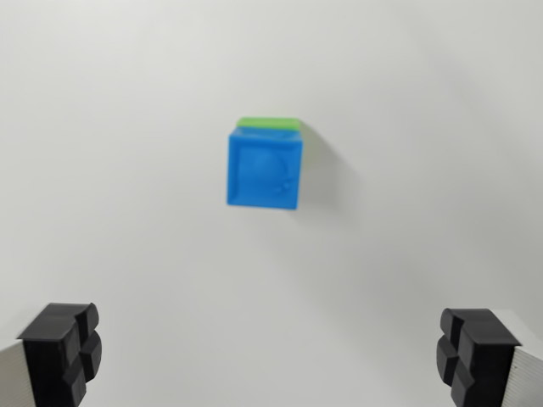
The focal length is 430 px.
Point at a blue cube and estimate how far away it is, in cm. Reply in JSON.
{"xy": [265, 157], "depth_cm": 31.7}
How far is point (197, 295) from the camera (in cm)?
45.9
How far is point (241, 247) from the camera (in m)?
0.44
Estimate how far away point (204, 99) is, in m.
0.40
